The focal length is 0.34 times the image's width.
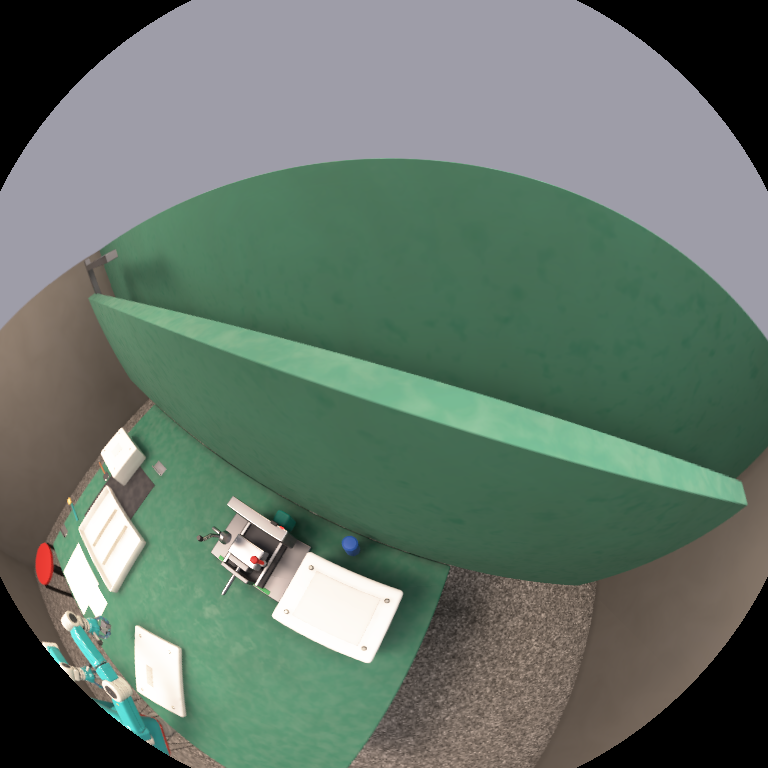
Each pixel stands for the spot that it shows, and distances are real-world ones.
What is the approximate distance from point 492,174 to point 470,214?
0.10 m

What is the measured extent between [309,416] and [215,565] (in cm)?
94.0

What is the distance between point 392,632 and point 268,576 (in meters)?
0.49

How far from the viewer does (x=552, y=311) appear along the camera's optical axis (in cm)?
46.9

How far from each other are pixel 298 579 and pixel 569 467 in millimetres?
808

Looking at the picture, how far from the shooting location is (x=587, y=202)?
0.957 feet

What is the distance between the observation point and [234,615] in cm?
57.8

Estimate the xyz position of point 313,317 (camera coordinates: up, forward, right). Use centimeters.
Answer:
(20.3, 75.2, -21.5)

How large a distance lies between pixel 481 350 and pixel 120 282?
269.3 centimetres

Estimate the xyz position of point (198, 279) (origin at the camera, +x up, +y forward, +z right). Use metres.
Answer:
(0.445, 0.844, -0.791)

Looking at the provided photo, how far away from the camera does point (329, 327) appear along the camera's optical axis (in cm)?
75.5

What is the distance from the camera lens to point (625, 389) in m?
0.48

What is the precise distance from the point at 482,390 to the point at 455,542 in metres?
0.42

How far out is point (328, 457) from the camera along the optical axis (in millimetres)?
486

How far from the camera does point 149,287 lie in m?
1.07

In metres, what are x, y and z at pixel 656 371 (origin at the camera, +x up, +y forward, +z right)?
(0.032, 0.402, 0.705)

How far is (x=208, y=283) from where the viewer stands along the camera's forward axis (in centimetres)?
83.6

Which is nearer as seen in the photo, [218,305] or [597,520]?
[597,520]

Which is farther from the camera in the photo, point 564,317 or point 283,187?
point 283,187

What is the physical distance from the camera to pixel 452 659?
87.7 centimetres

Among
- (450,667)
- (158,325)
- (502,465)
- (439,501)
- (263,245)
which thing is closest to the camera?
(502,465)

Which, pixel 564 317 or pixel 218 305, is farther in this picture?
pixel 218 305

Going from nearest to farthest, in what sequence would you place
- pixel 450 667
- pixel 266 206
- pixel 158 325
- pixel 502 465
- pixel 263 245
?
pixel 502 465 → pixel 158 325 → pixel 266 206 → pixel 263 245 → pixel 450 667
